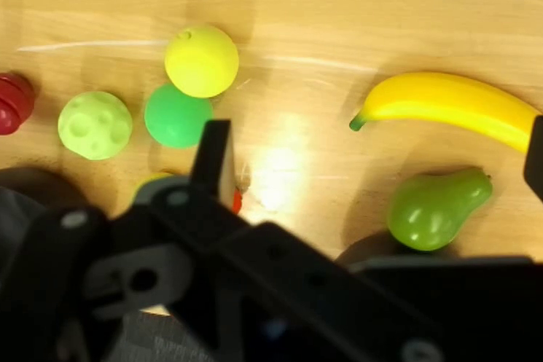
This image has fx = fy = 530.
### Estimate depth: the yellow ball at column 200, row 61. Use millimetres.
421 mm.

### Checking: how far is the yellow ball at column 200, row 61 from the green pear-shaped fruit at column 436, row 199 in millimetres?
228 mm.

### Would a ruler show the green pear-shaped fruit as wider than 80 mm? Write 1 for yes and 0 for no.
0

